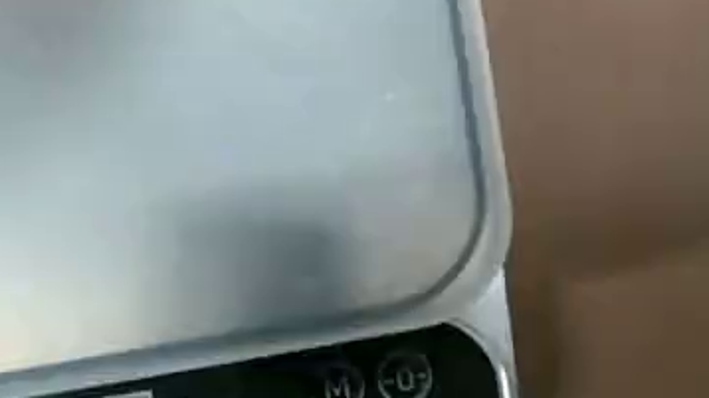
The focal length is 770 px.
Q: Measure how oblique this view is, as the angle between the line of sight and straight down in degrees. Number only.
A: 9
